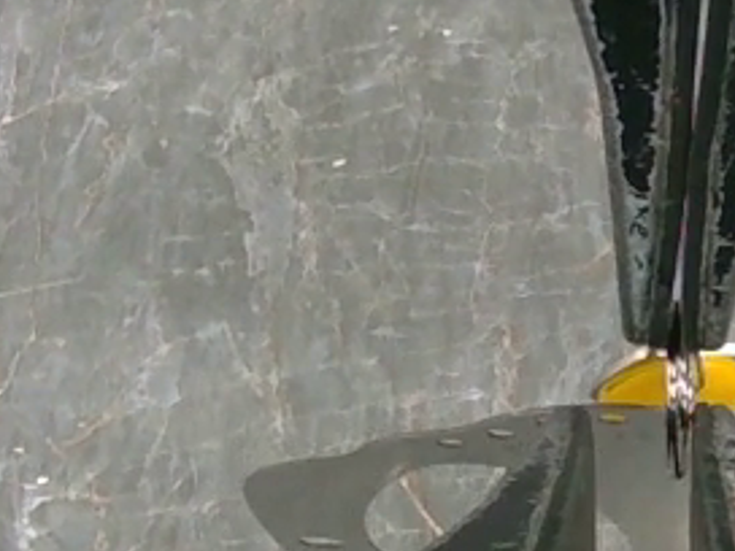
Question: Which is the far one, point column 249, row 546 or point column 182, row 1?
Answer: point column 182, row 1

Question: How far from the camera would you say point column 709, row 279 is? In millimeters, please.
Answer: 124mm

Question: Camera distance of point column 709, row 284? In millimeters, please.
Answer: 124mm

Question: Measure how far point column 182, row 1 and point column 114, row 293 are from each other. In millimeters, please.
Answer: 147mm

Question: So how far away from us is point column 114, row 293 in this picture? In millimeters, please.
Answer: 492mm

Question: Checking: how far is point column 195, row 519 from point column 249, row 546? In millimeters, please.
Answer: 22mm

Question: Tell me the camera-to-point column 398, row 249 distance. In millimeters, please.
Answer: 478mm

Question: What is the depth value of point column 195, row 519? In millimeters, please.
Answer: 441mm

